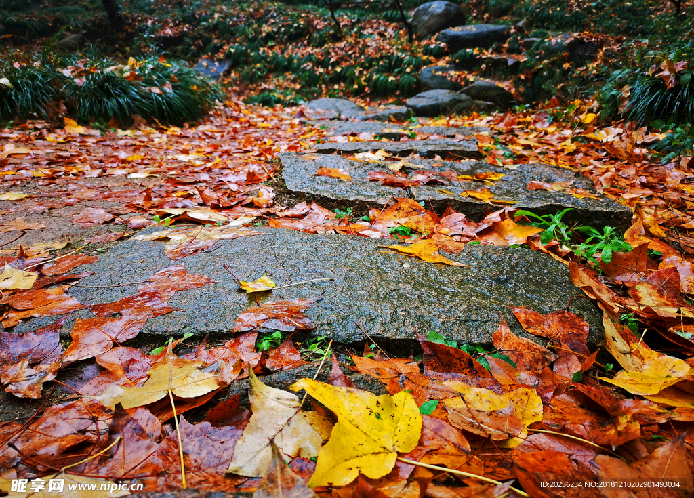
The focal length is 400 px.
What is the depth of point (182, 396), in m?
0.35
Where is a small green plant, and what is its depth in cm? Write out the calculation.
Location: (601, 243)
Opposite edges: (579, 244), (631, 246)
Apparent span = √((631 − 579)² + (246 − 244)²) = 52 px
True span ≈ 8.1 cm
Depth = focal length × true span / apparent span = 400 × 8.1 / 52 = 62.3 cm
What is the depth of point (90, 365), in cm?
39.2
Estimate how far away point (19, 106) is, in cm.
145.3
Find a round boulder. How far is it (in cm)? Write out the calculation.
Location: (438, 103)
Opposite edges: (404, 104), (474, 101)
Apparent span = √((474 − 404)² + (104 − 101)²) = 70 px
True span ≈ 39.0 cm
Depth = focal length × true span / apparent span = 400 × 39.0 / 70 = 222.9 cm
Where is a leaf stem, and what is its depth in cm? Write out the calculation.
Location: (578, 440)
Opposite edges: (528, 429), (628, 462)
Apparent span = √((628 − 528)² + (462 − 429)²) = 105 px
True span ≈ 8.7 cm
Depth = focal length × true span / apparent span = 400 × 8.7 / 105 = 33.1 cm
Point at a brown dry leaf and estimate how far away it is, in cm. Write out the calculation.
Location: (169, 382)
Opposite edges: (95, 399), (230, 368)
Apparent span = √((230 − 95)² + (399 − 368)²) = 139 px
True span ≈ 12.4 cm
Depth = focal length × true span / apparent span = 400 × 12.4 / 139 = 35.7 cm
